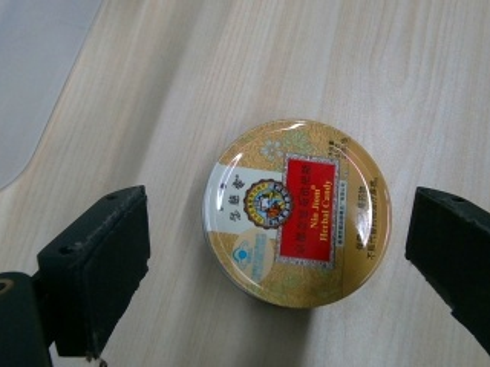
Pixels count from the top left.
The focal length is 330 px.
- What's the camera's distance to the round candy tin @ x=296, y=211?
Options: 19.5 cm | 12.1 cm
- 12.1 cm
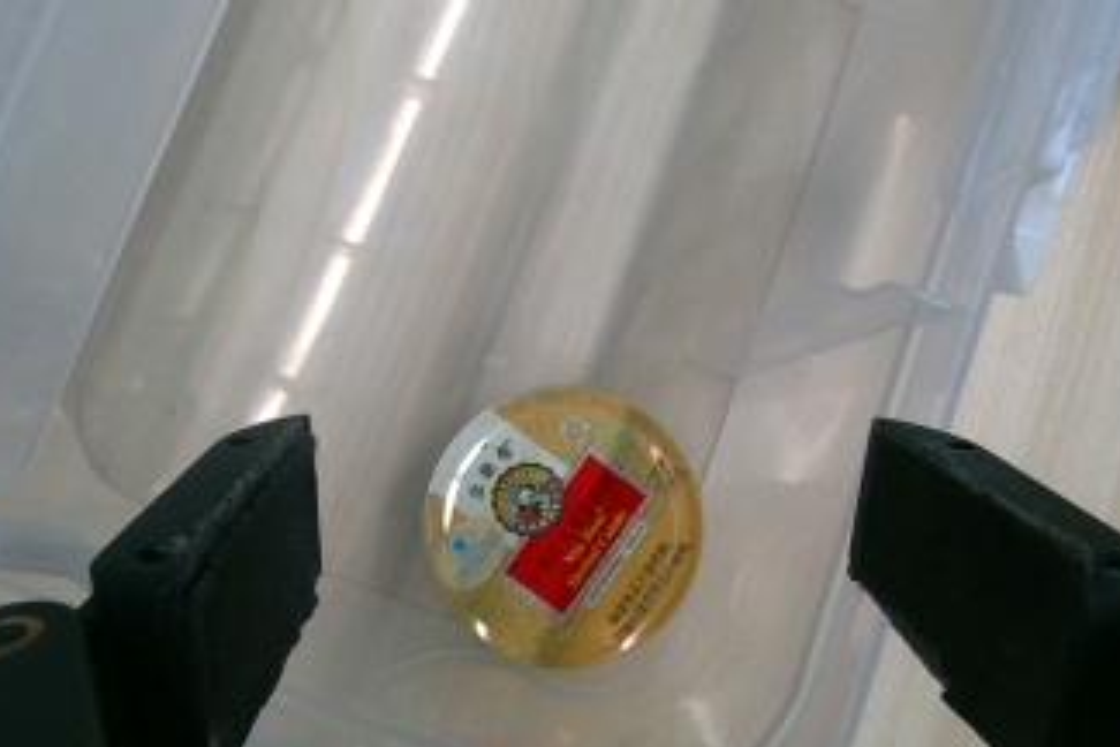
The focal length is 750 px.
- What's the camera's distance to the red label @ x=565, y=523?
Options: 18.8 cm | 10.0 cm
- 18.8 cm
